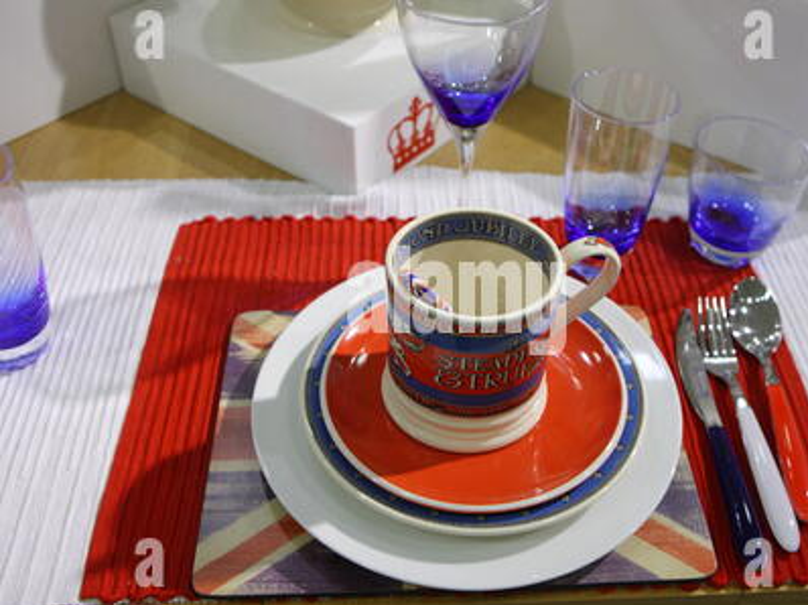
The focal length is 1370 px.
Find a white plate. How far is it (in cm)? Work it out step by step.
Position in the image: (447, 549)
Opposite edges: (256, 451), (662, 496)
Apparent size = sqrt((662 - 256)^2 + (496 - 451)^2) = 408 px
Actual size: about 23.9 cm
Depth = focal length * actual size / apparent size = 1370 * 23.9 / 408 = 80.3 cm
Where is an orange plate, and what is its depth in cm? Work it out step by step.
Position in the image: (478, 472)
Opposite edges: (331, 419), (616, 429)
Apparent size = sqrt((616 - 331)^2 + (429 - 419)^2) = 285 px
Actual size: about 17.1 cm
Depth = focal length * actual size / apparent size = 1370 * 17.1 / 285 = 82.2 cm
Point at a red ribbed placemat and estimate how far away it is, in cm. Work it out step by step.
Position in the image: (301, 279)
Opposite edges: (137, 388), (806, 400)
Apparent size = sqrt((806 - 137)^2 + (400 - 388)^2) = 669 px
Actual size: about 46.1 cm
Depth = focal length * actual size / apparent size = 1370 * 46.1 / 669 = 94.4 cm
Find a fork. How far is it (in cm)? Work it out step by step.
Position in the image: (748, 421)
Opposite edges: (703, 299), (792, 551)
Apparent size = sqrt((792 - 703)^2 + (551 - 299)^2) = 267 px
Actual size: about 17.2 cm
Depth = focal length * actual size / apparent size = 1370 * 17.2 / 267 = 88.3 cm
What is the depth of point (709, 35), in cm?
113.4
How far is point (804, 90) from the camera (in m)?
1.100
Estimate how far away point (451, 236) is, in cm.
82.8
